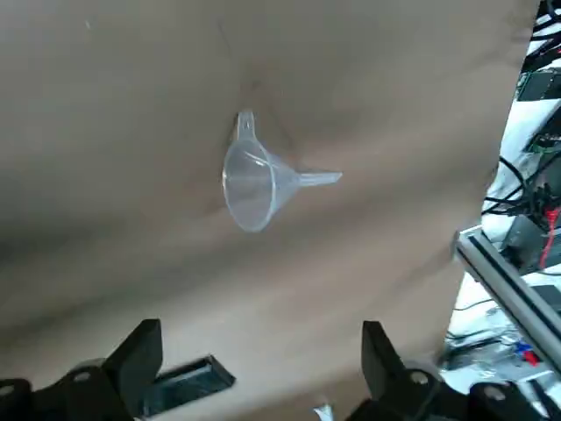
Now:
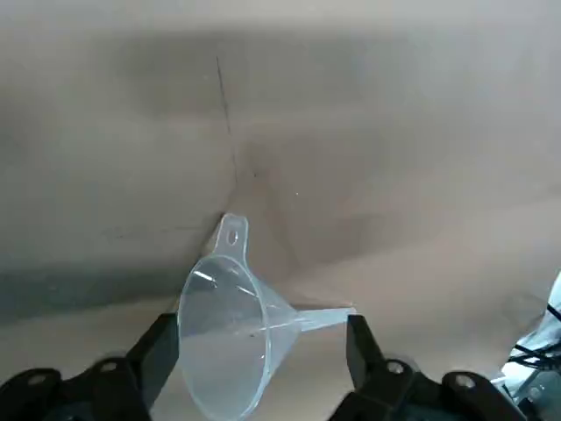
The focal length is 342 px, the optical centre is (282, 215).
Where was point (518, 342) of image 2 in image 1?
[487, 194]
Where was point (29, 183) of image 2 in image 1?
[127, 110]
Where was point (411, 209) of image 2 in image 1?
[362, 92]
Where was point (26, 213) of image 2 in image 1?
[128, 128]
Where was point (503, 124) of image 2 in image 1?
[415, 18]
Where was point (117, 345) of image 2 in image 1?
[189, 212]
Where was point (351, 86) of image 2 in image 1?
[298, 15]
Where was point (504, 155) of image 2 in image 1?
[423, 41]
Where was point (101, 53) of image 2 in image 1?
[152, 26]
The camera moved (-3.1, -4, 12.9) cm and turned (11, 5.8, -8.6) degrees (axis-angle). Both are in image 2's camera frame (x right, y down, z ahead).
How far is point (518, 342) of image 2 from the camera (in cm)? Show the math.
Same point in image 1: (487, 194)
Lens distortion: small
With the camera's turn undone = (487, 194) rotated by (-11, -5.8, 8.6) degrees = (441, 286)
Disparity in x = 441 - 518 = -77 px
Pixels from centre = 441 - 282 = 159 px
Depth = (focal length * move right - pixels from centre * move ahead) / disparity = (342 * (-3.1) - 159 * 12.9) / (-77) = (-1060.2 - 2051.1) / (-77) = -3111.3 / (-77) = 40.4 cm
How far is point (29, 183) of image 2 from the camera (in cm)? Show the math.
Same point in image 1: (127, 110)
Lens distortion: small
With the camera's turn undone = (127, 110) rotated by (-11, -5.8, 8.6) degrees = (105, 151)
Disparity in x = 105 - 29 = 76 px
Pixels from centre = 105 - 282 = -177 px
Depth = (focal length * move right - pixels from centre * move ahead) / disparity = (342 * (-3.1) - (-177) * 12.9) / 76 = (-1060.2 - (-2283.3)) / 76 = 1223.1 / 76 = 16.1 cm
